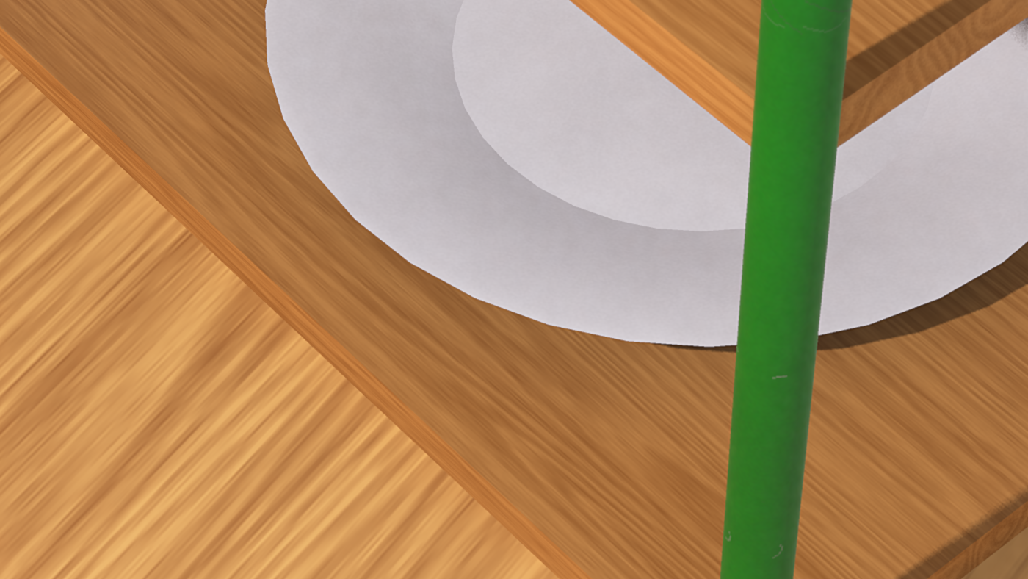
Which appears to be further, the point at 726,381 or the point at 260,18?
the point at 260,18

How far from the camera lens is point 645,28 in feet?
1.665

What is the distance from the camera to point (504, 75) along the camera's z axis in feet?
2.355

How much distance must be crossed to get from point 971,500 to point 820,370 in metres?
0.043

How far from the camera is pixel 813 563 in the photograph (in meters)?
0.638

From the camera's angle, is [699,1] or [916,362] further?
[916,362]

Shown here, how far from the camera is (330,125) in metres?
0.694

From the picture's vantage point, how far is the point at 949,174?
2.263 feet

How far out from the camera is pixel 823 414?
0.662 meters

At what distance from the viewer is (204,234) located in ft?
2.305

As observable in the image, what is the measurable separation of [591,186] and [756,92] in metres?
0.217

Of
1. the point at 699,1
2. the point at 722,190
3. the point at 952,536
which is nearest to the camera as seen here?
the point at 699,1

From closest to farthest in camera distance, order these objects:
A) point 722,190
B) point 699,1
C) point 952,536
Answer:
point 699,1
point 952,536
point 722,190

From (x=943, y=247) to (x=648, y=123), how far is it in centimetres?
7.5

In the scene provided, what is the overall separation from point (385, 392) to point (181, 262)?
6.3 centimetres

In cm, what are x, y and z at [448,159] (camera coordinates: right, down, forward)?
(-1.4, -2.8, 69.5)

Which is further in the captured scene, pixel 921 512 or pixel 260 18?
pixel 260 18

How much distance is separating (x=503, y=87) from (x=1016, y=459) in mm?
144

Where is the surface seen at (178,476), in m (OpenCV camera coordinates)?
(-0.069, 0.038, 0.666)

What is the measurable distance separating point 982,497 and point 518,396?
96 millimetres

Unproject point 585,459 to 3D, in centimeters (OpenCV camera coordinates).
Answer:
(1.4, 3.4, 65.5)

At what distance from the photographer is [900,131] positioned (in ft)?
2.317

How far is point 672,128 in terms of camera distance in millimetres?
707
